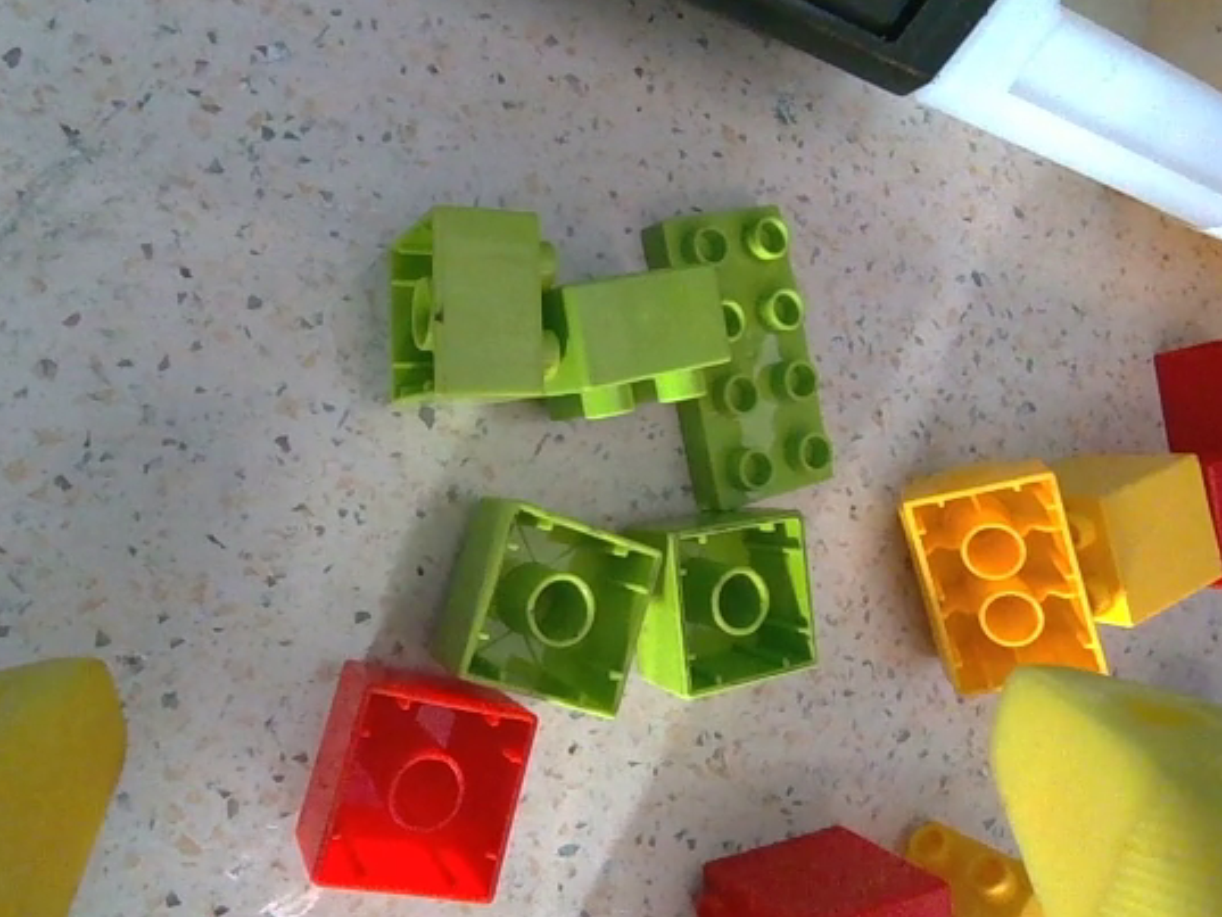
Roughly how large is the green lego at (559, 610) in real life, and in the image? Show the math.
True span: about 3.6 cm
Edges: (451, 578), (637, 633)
Apparent span = sqrt((637 - 451)^2 + (633 - 578)^2) = 194 px
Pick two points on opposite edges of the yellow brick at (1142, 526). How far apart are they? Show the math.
True span: about 3.8 cm
Edges: (1123, 455), (1165, 606)
Apparent span = sqrt((1165 - 1123)^2 + (606 - 455)^2) = 157 px
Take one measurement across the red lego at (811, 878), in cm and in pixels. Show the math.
True span: about 4.7 cm
Edges: (704, 878), (936, 878)
Apparent span = 936 - 704 = 232 px
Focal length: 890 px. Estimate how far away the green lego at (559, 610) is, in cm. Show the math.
Distance from the camera = focal length * true span / apparent span = 890 * 3.6 / 194 = 16.5 cm
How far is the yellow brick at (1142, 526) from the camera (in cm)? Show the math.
Distance from the camera = focal length * true span / apparent span = 890 * 3.8 / 157 = 21.5 cm
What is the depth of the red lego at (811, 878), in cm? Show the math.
Distance from the camera = focal length * true span / apparent span = 890 * 4.7 / 232 = 18.0 cm
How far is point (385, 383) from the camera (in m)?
0.17
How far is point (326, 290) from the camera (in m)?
0.17
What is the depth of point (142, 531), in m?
0.15
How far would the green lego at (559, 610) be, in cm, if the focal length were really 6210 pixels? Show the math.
Distance from the camera = focal length * true span / apparent span = 6210 * 3.6 / 194 = 115.2 cm
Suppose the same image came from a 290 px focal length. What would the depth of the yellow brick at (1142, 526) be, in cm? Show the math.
Distance from the camera = focal length * true span / apparent span = 290 * 3.8 / 157 = 7.0 cm
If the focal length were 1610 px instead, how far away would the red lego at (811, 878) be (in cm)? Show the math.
Distance from the camera = focal length * true span / apparent span = 1610 * 4.7 / 232 = 32.6 cm
